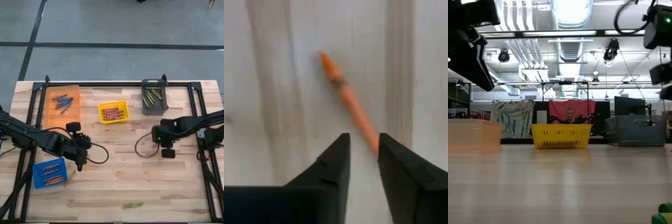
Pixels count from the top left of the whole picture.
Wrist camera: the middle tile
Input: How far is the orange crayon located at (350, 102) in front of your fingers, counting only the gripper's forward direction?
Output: Around 31 millimeters forward.
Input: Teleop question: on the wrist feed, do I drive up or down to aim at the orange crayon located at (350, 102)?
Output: Shift up, then it points at the orange crayon located at (350, 102).
